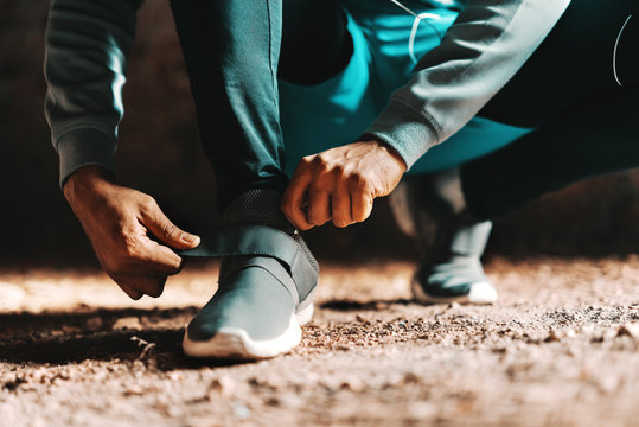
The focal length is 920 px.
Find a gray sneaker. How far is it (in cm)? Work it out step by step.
Position in the image: (254, 288)
Edges: (236, 358), (276, 198)
Apparent size = √((276 − 236)² + (358 − 198)²) = 165 px
Actual size ≈ 18.4 cm
Depth = focal length × actual size / apparent size = 920 × 18.4 / 165 = 102.6 cm
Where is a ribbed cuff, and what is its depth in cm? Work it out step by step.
Position in the image: (404, 132)
Edges: (379, 115), (429, 147)
Apparent size = √((429 − 379)² + (147 − 115)²) = 59 px
Actual size ≈ 6.8 cm
Depth = focal length × actual size / apparent size = 920 × 6.8 / 59 = 106.0 cm
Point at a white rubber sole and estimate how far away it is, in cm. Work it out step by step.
Position in the image: (248, 345)
Edges: (185, 352), (310, 320)
Apparent size = √((310 − 185)² + (352 − 320)²) = 129 px
Actual size ≈ 13.4 cm
Depth = focal length × actual size / apparent size = 920 × 13.4 / 129 = 95.6 cm
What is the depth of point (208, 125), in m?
1.106
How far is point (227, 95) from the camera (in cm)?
107.8
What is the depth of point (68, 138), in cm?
115.5
